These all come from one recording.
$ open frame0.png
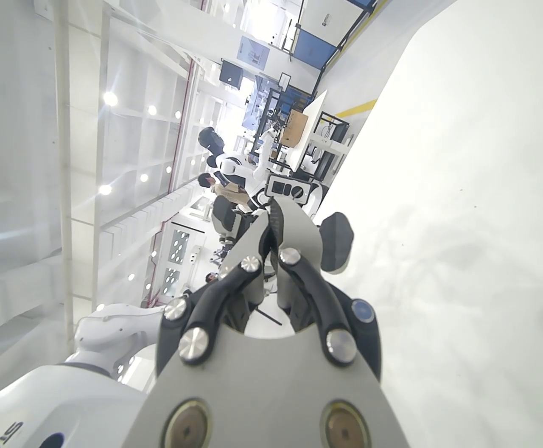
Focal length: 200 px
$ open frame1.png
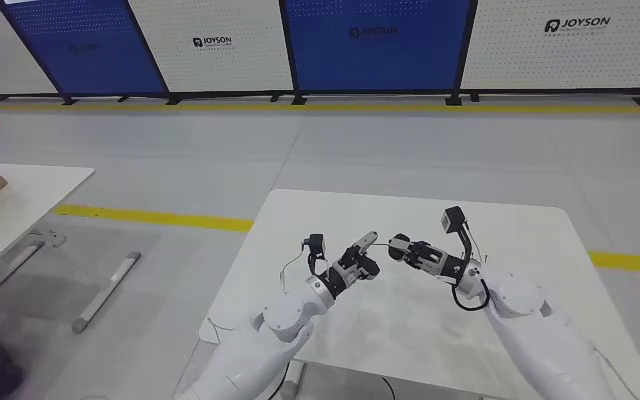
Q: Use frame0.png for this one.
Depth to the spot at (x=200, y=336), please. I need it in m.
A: 0.06
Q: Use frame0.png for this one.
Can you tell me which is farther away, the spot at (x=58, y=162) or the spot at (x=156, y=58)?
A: spot at (x=156, y=58)
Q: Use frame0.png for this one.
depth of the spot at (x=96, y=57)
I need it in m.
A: 2.81
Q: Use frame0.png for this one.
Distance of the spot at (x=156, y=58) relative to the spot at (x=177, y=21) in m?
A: 0.90
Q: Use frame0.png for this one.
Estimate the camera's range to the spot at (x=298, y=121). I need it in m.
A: 1.64
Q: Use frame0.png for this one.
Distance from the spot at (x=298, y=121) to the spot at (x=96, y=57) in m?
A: 3.48
